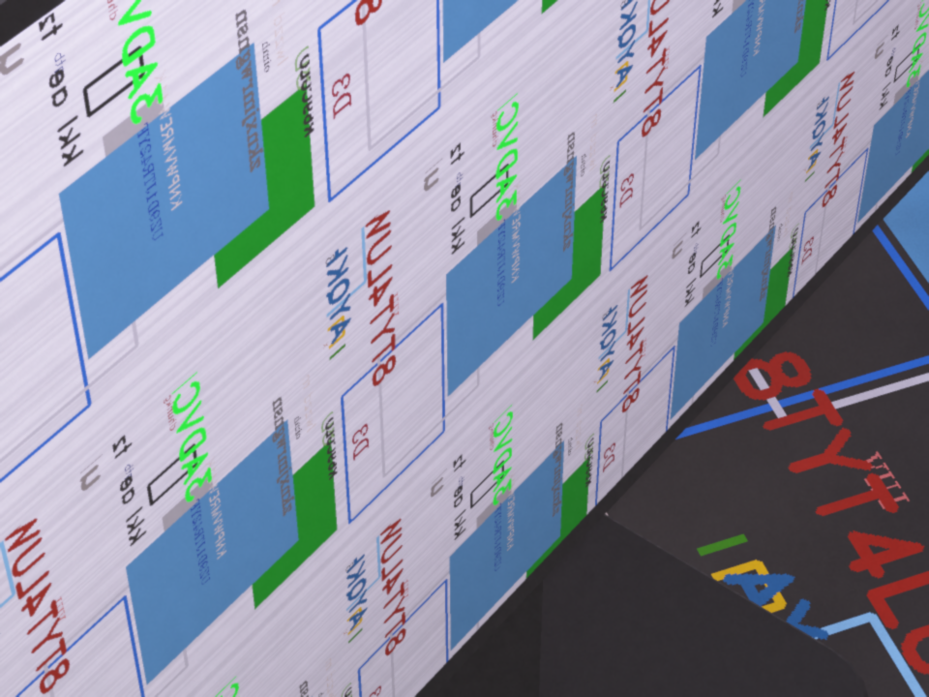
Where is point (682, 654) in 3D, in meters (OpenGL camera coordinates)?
(0.075, -0.105, -0.807)

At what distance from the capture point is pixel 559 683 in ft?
2.623

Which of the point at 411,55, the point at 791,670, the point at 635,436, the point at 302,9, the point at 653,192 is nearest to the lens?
the point at 302,9

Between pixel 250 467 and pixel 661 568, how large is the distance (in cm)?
32.9

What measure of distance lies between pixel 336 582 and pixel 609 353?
120 mm

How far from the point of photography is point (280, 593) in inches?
22.48

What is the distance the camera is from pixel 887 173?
79.6 cm

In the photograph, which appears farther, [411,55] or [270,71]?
[411,55]

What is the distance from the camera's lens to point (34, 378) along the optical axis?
1.457 feet

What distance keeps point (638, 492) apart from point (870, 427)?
94mm

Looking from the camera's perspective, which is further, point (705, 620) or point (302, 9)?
point (705, 620)

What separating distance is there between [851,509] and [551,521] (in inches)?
8.05

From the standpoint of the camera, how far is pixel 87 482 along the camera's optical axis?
0.477 metres

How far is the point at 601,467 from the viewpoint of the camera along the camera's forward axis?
2.318 ft

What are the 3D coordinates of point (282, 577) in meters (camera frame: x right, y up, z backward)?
(-0.044, -0.055, -0.568)

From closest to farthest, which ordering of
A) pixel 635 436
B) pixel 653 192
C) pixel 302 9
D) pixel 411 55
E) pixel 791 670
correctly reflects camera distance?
pixel 302 9, pixel 411 55, pixel 653 192, pixel 635 436, pixel 791 670

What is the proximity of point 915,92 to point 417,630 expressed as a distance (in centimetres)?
26.3

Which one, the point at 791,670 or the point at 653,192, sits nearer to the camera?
the point at 653,192

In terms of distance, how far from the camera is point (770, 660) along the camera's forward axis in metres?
0.806

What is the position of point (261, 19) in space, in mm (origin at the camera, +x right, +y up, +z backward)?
(-39, 63, -450)

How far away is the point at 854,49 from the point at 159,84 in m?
0.335

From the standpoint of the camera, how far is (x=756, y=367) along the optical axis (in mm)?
910

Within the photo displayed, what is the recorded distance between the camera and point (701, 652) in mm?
808
